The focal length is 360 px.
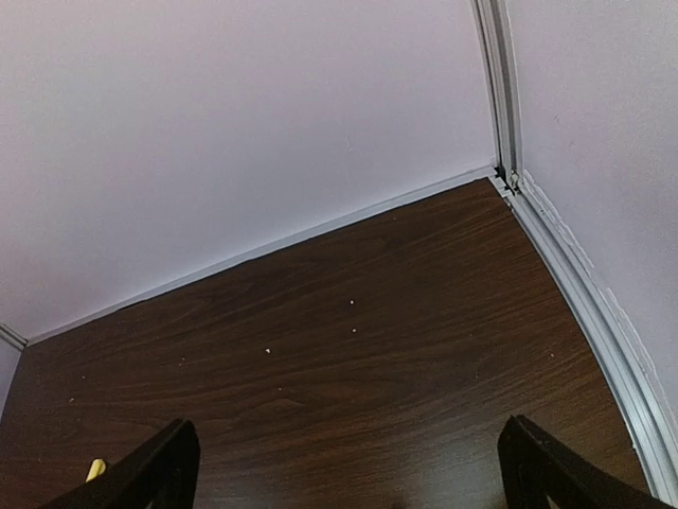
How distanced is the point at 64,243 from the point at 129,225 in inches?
6.14

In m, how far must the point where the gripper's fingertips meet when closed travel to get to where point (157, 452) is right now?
0.05

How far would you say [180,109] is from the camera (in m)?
0.38

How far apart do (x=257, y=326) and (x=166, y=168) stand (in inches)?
9.52

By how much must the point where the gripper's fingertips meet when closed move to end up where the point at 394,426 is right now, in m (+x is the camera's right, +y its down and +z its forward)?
(0.044, 0.104, 0.207)

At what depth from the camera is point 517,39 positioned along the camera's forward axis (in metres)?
0.32

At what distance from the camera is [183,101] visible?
376 mm

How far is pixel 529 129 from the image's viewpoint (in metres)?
0.39

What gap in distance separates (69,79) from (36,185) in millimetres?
196

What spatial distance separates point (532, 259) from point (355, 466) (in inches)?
10.94

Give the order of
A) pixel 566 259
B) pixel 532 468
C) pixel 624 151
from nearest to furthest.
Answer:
pixel 532 468 → pixel 624 151 → pixel 566 259

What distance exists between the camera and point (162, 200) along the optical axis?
467mm

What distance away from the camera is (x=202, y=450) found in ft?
1.12

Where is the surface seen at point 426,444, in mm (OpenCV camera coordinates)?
(72, 168, 278)

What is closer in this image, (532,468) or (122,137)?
(532,468)

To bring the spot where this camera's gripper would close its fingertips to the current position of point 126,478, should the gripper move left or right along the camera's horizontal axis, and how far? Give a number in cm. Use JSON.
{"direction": "left", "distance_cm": 4.9}

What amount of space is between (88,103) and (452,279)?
0.49 meters

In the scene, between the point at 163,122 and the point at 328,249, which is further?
the point at 328,249

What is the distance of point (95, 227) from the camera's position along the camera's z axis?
47.9 cm

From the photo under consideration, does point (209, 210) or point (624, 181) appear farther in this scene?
point (209, 210)

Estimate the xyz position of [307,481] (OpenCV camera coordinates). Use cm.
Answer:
(-3.4, 21.3, 28.7)

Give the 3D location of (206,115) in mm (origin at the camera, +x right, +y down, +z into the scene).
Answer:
(-168, -166, 393)

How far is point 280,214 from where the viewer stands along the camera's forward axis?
50.6 centimetres

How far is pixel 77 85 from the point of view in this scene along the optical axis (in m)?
0.33

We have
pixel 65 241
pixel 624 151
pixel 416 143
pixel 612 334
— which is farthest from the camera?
pixel 65 241

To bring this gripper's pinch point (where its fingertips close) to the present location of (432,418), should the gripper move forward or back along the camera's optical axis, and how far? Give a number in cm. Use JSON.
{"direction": "forward", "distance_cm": 19.9}

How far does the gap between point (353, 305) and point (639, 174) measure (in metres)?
0.32
